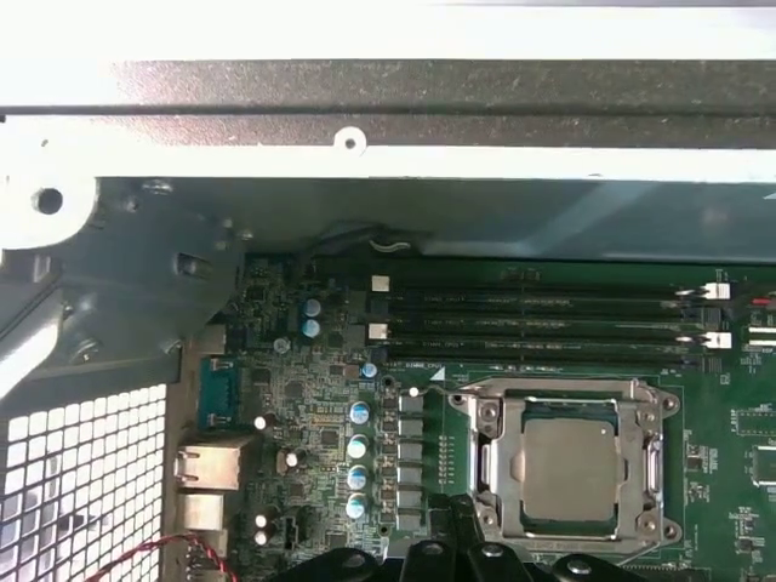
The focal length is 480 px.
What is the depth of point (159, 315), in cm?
13.6
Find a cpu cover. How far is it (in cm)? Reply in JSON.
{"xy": [566, 393], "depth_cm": 21.3}
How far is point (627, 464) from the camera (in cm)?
20.5
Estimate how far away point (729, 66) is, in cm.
7.1
